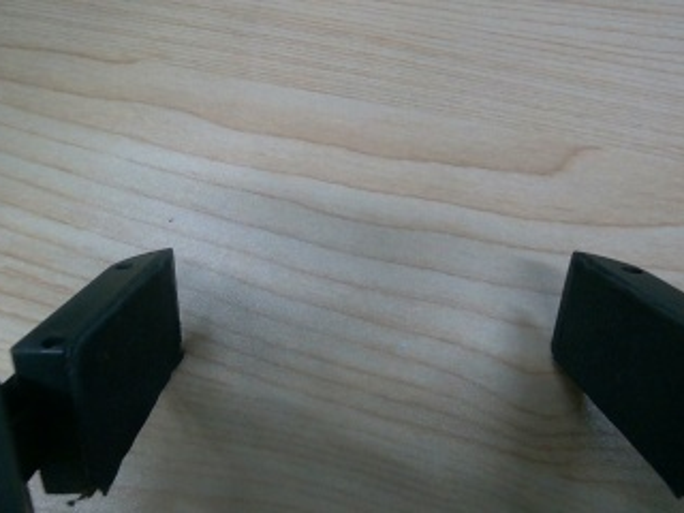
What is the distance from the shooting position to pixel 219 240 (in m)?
0.112

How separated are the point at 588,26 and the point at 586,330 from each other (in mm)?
118

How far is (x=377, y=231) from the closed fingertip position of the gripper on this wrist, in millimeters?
14

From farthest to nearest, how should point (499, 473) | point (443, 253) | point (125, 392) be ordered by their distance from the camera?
point (443, 253), point (499, 473), point (125, 392)

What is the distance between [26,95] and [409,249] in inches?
4.73

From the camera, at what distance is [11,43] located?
14.2cm

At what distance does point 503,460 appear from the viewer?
9.2cm

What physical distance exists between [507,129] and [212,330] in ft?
0.314

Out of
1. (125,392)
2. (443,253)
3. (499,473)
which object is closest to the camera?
(125,392)

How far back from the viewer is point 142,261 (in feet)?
0.254

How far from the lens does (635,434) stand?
0.073m

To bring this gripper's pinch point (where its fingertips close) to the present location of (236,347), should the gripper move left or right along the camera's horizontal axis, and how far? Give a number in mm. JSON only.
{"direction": "left", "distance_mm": 26}

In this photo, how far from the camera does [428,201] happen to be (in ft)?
0.392

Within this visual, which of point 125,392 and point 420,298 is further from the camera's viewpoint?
point 420,298

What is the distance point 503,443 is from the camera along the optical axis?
0.093 m

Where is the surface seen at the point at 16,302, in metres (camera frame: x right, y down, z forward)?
(-0.075, 0.011, 0.103)

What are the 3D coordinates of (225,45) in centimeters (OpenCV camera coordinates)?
(-3.7, -6.6, 14.4)

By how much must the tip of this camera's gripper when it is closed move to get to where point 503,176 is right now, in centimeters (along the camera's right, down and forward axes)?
(3.9, -2.7, 1.1)

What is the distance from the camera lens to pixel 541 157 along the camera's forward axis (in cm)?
12.8

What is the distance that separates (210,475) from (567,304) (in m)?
0.075

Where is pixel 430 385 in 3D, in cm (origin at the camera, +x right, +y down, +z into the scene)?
(1.8, 2.7, 9.8)

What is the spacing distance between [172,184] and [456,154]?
0.076 metres

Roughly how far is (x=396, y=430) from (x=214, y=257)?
56 millimetres

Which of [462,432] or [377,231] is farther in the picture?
[377,231]

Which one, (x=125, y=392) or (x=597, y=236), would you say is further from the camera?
(x=597, y=236)

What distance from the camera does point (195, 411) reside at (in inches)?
3.68

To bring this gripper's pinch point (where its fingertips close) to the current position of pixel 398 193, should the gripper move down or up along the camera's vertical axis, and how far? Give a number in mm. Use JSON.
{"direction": "up", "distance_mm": 23}
